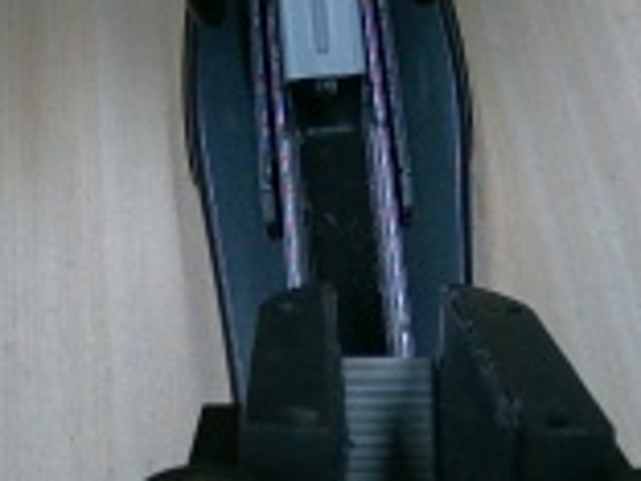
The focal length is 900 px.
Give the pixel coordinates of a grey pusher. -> (322, 2)
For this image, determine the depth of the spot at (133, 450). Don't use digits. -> Six inches
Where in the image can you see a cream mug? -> Not in the image
